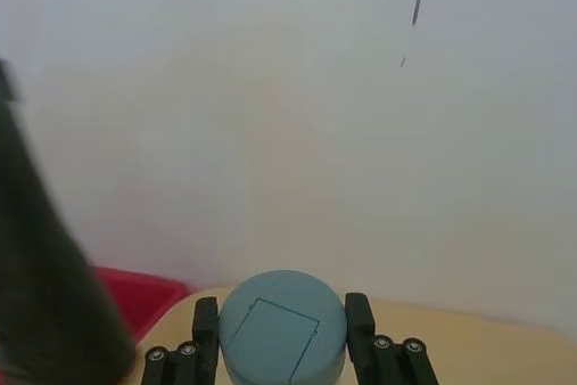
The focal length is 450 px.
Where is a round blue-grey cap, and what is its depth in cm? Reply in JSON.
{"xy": [280, 343], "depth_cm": 15.5}
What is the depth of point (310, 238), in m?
0.392
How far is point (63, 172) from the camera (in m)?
0.481
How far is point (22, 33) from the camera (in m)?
0.412
